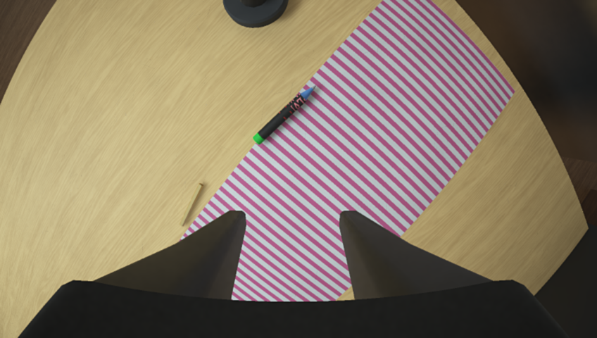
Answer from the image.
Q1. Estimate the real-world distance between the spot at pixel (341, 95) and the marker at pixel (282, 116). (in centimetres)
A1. Approximately 8.3cm.

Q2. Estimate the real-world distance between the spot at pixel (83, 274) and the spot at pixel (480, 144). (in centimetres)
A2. Approximately 73.7cm.

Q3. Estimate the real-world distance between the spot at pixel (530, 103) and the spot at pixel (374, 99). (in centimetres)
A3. Approximately 27.5cm.

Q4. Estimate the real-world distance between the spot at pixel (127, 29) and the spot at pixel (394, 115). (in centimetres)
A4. Approximately 42.7cm.

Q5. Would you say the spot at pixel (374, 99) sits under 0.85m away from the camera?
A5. Yep.

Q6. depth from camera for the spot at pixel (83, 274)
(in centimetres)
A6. Approximately 44.3cm.

